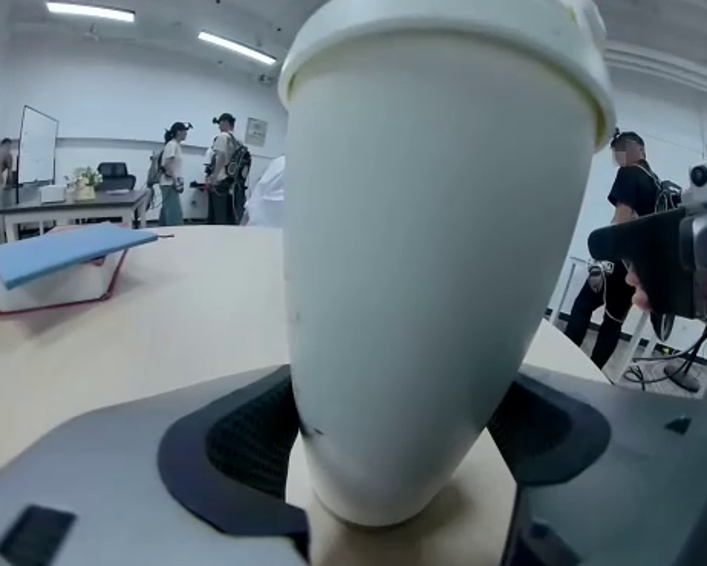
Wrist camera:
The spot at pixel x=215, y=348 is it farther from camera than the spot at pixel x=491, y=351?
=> Yes.
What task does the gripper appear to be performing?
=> Grasping a white cup
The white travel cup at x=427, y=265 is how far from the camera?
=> The white travel cup at x=427, y=265 is at a depth of 5.1 cm.
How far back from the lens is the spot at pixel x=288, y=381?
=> Looking through the camera, the spot at pixel x=288, y=381 is about 11.3 cm away.
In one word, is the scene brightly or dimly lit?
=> Brightly
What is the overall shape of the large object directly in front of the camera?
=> A tapered cylinder, narrower at the base
